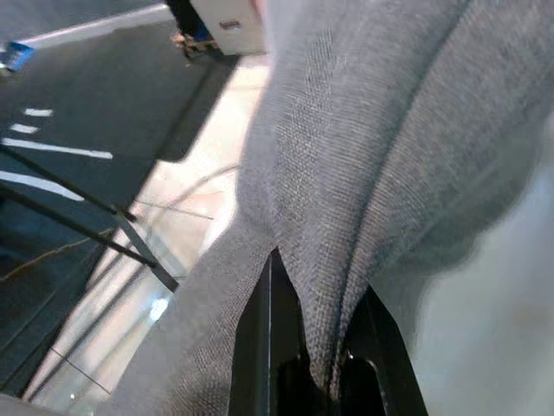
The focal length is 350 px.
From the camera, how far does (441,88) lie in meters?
0.08

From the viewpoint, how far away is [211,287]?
0.386 ft

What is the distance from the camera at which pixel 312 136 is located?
0.269 ft

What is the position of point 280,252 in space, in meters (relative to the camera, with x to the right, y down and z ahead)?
(0.001, 0.011, 0.080)

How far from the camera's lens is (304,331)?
6.8cm

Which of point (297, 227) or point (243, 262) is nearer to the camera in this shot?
point (297, 227)

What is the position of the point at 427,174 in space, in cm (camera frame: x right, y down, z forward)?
(3.2, -0.6, 7.5)

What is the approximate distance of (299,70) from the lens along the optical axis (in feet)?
0.31

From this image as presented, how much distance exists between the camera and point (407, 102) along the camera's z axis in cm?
7.6

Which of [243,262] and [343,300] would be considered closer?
[343,300]

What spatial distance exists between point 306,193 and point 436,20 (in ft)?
0.16

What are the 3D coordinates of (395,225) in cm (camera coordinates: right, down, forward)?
(2.4, 0.5, 7.2)

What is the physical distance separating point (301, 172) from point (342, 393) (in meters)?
0.05

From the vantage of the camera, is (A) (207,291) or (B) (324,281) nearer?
(B) (324,281)

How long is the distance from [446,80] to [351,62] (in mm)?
22

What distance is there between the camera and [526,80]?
0.08 meters

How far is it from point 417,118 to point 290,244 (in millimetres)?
39

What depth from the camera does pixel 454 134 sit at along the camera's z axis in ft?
0.26

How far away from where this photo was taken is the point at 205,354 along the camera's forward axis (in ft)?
0.33

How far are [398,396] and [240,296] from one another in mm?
53

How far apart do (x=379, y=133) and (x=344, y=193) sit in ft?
0.05
